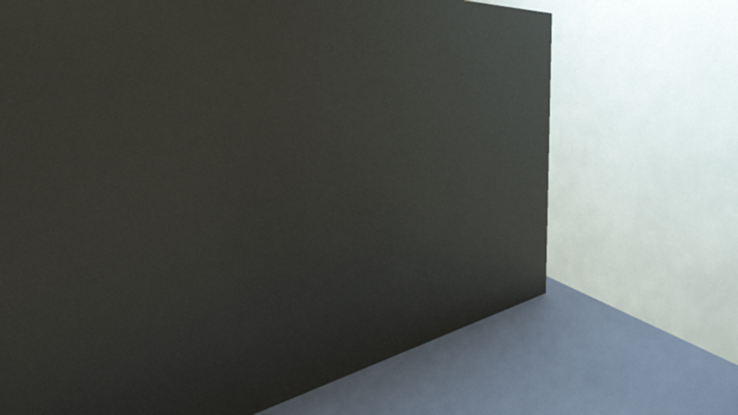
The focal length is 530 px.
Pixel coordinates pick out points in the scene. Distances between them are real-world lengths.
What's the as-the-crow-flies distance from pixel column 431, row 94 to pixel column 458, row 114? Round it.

About 3 centimetres.

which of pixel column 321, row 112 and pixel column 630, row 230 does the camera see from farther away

Pixel column 630, row 230.

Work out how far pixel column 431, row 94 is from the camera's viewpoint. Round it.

About 33 centimetres.

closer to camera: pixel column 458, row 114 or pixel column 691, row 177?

Pixel column 458, row 114.

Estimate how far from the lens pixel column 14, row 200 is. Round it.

About 20 centimetres.

